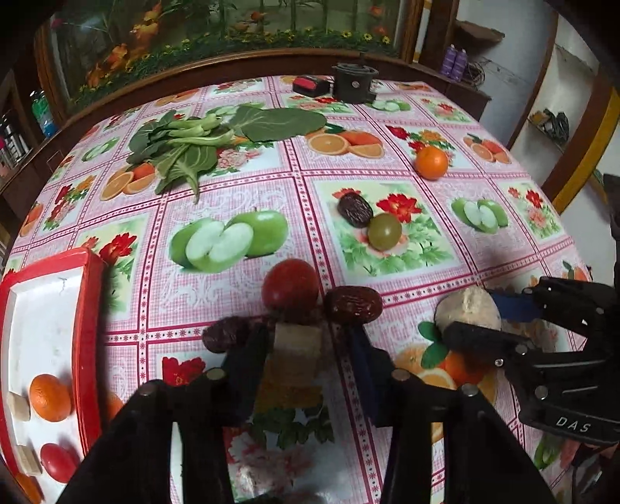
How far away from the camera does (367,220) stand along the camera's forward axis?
6.20 inches

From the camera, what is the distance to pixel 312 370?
0.11m

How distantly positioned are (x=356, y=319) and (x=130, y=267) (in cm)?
16.1

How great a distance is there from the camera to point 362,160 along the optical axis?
21.4 cm

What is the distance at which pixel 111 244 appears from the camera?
0.15 meters

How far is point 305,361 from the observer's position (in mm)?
103

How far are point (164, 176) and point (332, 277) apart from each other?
155 mm

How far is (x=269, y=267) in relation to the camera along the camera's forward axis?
0.15 metres

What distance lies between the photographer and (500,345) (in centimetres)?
8.5

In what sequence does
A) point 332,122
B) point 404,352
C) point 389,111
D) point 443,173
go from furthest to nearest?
1. point 389,111
2. point 332,122
3. point 443,173
4. point 404,352

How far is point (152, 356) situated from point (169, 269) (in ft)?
0.20

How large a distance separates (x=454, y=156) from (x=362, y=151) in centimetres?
13.6

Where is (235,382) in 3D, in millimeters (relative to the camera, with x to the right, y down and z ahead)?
(-25, 41, 75)

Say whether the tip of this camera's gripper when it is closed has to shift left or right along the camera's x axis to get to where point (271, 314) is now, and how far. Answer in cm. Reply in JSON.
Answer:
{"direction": "left", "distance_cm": 1.9}

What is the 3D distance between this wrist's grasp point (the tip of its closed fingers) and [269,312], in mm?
23

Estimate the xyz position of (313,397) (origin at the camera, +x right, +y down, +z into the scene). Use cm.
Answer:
(0.3, 6.8, 11.1)

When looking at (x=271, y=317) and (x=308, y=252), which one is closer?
(x=271, y=317)

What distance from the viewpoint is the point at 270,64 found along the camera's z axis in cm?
62.0

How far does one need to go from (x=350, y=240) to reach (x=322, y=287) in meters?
0.04

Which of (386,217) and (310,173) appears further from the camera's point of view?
(310,173)

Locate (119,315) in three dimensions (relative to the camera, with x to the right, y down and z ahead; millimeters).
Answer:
(-128, 33, 124)

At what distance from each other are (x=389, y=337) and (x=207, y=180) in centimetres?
18.9

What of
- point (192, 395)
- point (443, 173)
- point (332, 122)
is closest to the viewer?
point (192, 395)

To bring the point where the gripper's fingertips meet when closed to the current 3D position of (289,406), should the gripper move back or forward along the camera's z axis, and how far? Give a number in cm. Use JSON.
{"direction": "back", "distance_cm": 2.3}

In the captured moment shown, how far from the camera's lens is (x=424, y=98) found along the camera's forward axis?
33.2 cm

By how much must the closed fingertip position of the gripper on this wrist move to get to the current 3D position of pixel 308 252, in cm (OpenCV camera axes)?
(0.1, -4.4, 2.4)

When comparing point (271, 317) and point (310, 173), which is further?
point (310, 173)
